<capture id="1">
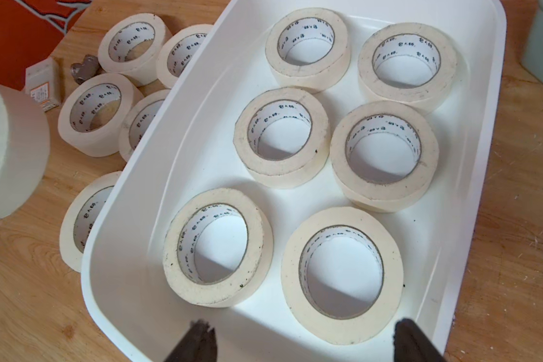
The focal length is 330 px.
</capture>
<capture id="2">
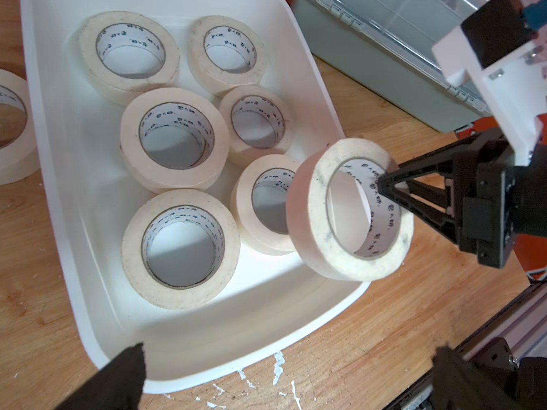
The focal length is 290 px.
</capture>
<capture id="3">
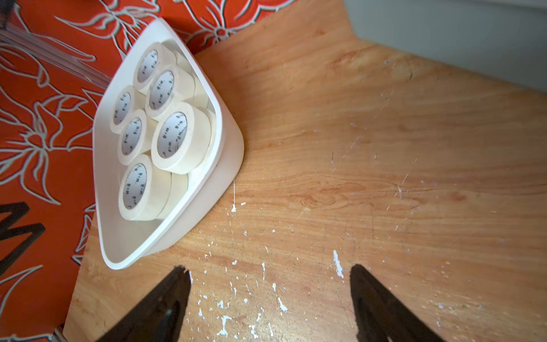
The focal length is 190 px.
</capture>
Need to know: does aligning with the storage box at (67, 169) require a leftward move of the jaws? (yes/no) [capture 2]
Yes

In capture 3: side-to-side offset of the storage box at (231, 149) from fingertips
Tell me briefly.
For the storage box at (231, 149): 2 inches to the left.

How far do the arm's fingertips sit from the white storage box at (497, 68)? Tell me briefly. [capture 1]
12 inches, roughly.

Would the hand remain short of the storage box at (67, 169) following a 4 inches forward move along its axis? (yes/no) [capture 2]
Yes

